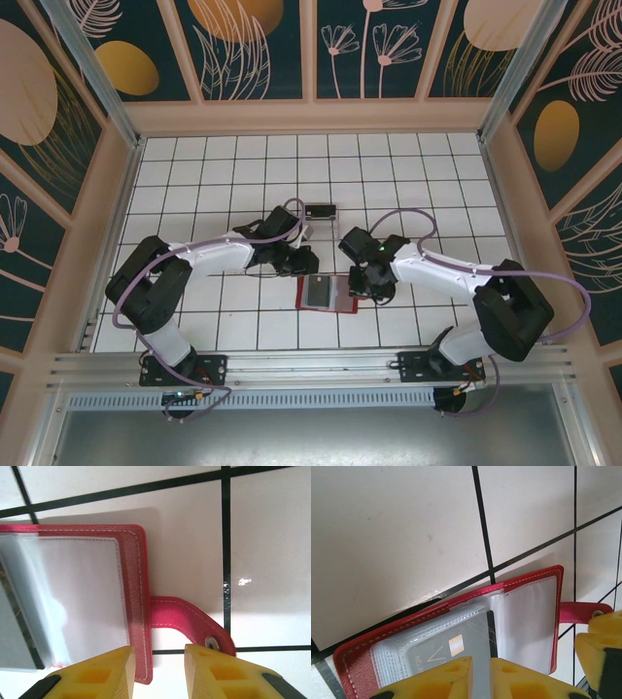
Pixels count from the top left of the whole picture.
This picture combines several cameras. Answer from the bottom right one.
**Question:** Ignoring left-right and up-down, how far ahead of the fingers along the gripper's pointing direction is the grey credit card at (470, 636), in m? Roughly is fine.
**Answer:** Around 0.03 m forward.

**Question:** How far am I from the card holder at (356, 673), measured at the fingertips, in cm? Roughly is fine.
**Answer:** Distance is 6 cm.

